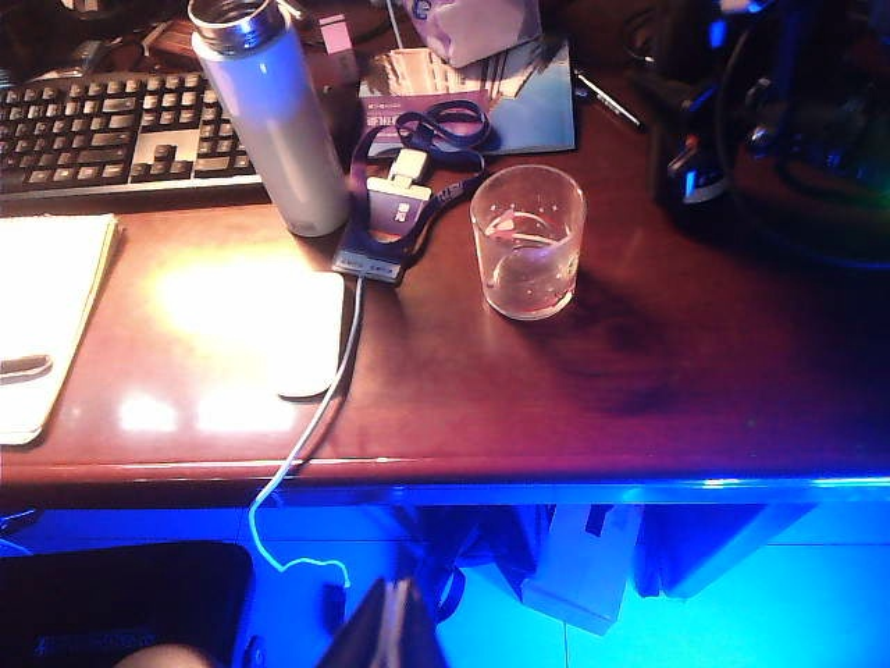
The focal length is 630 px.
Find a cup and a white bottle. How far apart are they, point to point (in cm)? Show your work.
Cup: at (530, 209), depth ≈ 47.1 cm
White bottle: at (245, 42), depth ≈ 40.8 cm
Difference across the image ≈ 21.3 cm
Depth difference = 47.1 - 40.8 = 6.3 cm
Distance = sqrt(difference across the image^2 + depth difference^2) = sqrt(21.3^2 + 6.3^2) = 22.2 cm
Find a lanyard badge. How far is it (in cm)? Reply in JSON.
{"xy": [394, 209], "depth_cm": 55.6}
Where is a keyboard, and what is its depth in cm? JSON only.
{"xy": [116, 132], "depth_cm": 61.0}
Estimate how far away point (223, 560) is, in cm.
70.0
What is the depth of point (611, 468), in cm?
42.8
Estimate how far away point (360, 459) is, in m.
0.45
